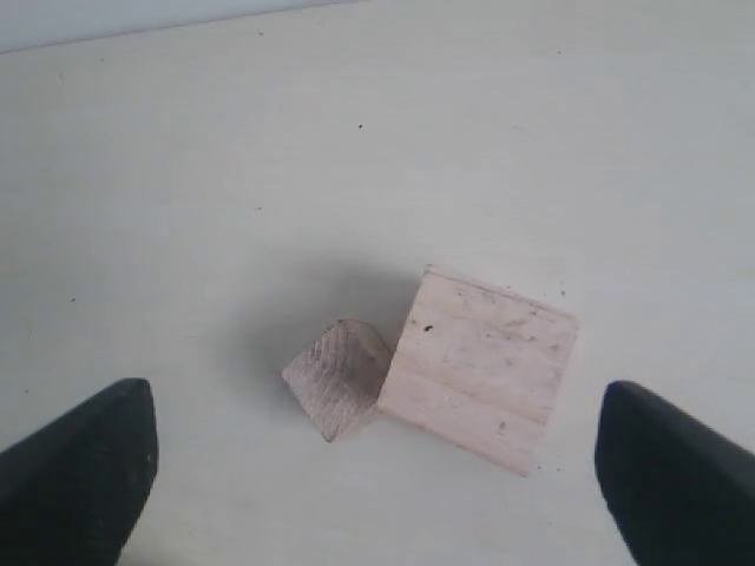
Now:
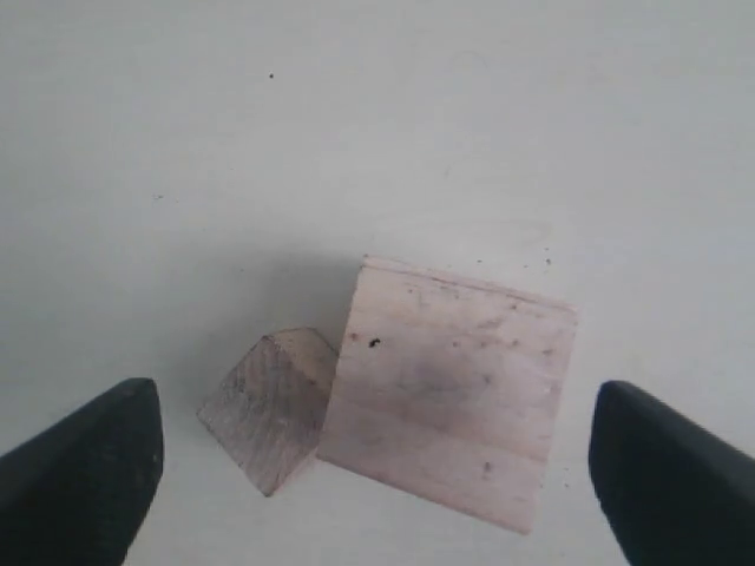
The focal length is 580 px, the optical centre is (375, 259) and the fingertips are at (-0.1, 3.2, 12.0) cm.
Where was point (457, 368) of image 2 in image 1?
[488, 353]
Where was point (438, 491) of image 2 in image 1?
[463, 439]
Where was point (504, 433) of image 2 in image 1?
[517, 402]
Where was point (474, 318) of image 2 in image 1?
[504, 318]
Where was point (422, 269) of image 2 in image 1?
[470, 279]
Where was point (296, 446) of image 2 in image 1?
[355, 406]
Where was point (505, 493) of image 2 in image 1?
[513, 445]
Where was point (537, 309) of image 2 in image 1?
[550, 316]
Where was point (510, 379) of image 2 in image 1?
[525, 364]
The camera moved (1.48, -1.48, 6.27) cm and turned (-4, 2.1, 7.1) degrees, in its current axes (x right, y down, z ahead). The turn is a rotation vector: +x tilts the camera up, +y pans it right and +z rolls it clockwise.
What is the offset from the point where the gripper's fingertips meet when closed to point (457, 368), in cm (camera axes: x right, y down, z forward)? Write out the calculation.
Same point in image 1: (488, 353)
Lens distortion: small
Corrected for the turn = (488, 353) rotated by (4, -2.1, -7.1) degrees = (473, 298)
Parallax in y = 298 − 368 = -70 px
Pixels from centre = 298 − 259 = 39 px
Depth = (focal length × move down − pixels from centre × move ahead) ÷ parallax = (580 × (-1.48) − 39 × 6.27) ÷ (-70) = (-858.4 − 244.53) ÷ (-70) = -1102.93 ÷ (-70) = 15.8 cm
Right of the camera = (x − centre x) × depth ÷ focal length = (457 − 375) × 15.8 ÷ 580 = 2.2 cm
Down from the camera = (y − centre y) × depth ÷ focal length = (368 − 259) × 15.8 ÷ 580 = 3.0 cm
From the fingertips = (right, down, depth) − fingertips = (2.2, 3.0, 15.8) − (-0.1, 3.2, 12.0) = (2.3, -0.2, 3.8) cm
Would the fingertips close on that exact spot? no
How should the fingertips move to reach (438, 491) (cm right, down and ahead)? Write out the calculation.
Same point in image 1: (463, 439)
Lens distortion: small
Corrected for the turn = (463, 439) rotated by (4, -2.1, -7.1) degrees = (459, 384)
Parallax in y = 384 − 491 = -107 px
Pixels from centre = 384 − 259 = 125 px
Depth = (focal length × move down − pixels from centre × move ahead) ÷ parallax = (580 × (-1.48) − 125 × 6.27) ÷ (-107) = (-858.4 − 783.75) ÷ (-107) = -1642.15 ÷ (-107) = 15.3 cm
Right of the camera = (x − centre x) × depth ÷ focal length = (438 − 375) × 15.3 ÷ 580 = 1.7 cm
Down from the camera = (y − centre y) × depth ÷ focal length = (491 − 259) × 15.3 ÷ 580 = 6.1 cm
From the fingertips = (right, down, depth) − fingertips = (1.7, 6.1, 15.3) − (-0.1, 3.2, 12.0) = (1.8, 2.9, 3.3) cm
Would the fingertips close on that exact spot? no
